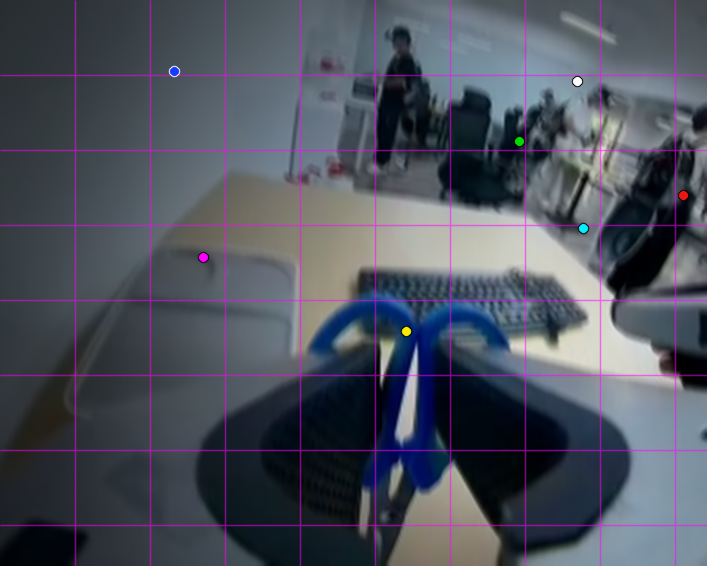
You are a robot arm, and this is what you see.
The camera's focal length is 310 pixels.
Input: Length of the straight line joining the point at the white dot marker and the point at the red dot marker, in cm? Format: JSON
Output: {"result_cm": 463.0}
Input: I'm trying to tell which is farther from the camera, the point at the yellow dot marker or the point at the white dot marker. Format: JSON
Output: {"result": "point at the white dot marker"}
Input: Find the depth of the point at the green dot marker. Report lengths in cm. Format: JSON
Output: {"result_cm": 230.7}
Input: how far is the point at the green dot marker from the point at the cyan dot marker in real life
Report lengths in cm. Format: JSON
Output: {"result_cm": 153.5}
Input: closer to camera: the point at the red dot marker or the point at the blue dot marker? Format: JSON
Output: {"result": "point at the blue dot marker"}
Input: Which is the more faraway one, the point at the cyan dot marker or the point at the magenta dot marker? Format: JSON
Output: {"result": "point at the cyan dot marker"}
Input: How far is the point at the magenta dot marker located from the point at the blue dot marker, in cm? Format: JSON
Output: {"result_cm": 33.3}
